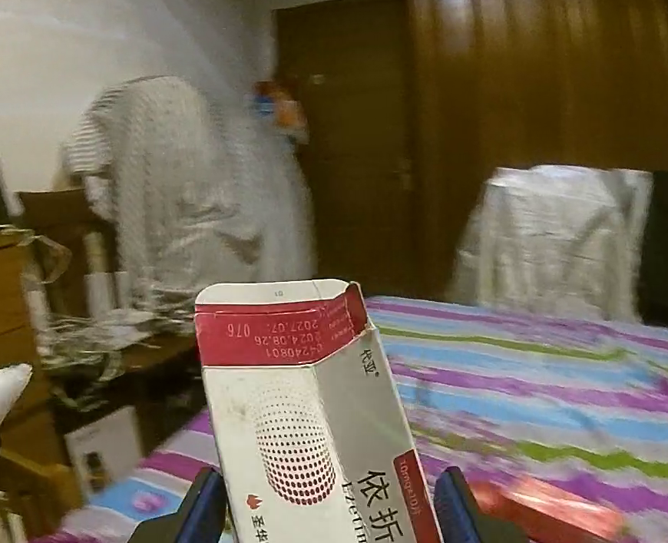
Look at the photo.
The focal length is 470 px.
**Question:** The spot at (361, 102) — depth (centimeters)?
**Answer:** 272.1 cm.

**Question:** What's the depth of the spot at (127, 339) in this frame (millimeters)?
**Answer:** Looks like 1302 mm.

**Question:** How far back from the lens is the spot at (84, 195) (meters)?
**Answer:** 1.491 m, roughly.

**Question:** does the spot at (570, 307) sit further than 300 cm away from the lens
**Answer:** no

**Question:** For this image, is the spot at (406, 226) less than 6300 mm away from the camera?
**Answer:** yes

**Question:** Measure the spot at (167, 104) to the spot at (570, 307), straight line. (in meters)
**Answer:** Close to 1.548 m.

